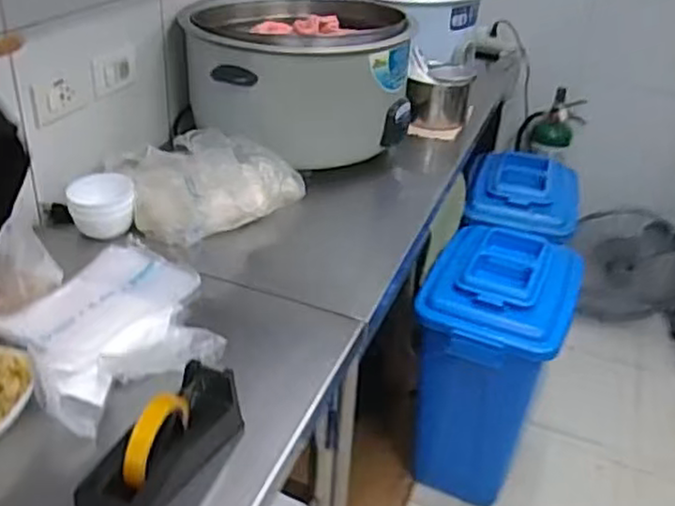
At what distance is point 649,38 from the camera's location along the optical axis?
2044 millimetres

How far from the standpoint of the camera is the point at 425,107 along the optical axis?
1.58 metres

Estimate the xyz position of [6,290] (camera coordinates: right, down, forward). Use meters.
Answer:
(-0.437, 0.049, 0.884)

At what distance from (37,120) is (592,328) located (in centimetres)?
202.7

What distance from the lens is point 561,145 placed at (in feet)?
7.50

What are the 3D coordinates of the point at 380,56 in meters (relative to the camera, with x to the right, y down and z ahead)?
(0.077, -0.356, 1.226)

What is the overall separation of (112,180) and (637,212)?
5.875 ft

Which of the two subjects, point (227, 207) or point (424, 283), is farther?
point (424, 283)

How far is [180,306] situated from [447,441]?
3.167 ft

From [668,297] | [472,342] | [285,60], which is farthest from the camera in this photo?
[668,297]

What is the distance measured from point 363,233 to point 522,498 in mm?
918

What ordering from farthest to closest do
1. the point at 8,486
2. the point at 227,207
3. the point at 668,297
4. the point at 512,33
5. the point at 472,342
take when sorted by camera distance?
the point at 668,297 > the point at 512,33 > the point at 472,342 > the point at 227,207 > the point at 8,486

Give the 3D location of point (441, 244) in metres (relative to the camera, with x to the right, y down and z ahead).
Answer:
(0.254, -0.021, 1.688)

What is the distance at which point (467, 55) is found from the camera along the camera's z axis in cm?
167.8

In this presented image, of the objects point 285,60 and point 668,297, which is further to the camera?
point 668,297

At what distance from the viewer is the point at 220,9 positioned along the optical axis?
1429mm

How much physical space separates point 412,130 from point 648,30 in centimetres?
94.0

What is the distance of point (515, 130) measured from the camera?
7.474 feet

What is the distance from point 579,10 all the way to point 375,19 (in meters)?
0.95

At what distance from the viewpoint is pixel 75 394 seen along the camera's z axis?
2.590 ft

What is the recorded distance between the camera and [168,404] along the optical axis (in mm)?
660

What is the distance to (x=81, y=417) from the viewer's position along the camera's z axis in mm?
749

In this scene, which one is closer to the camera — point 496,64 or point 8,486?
point 8,486
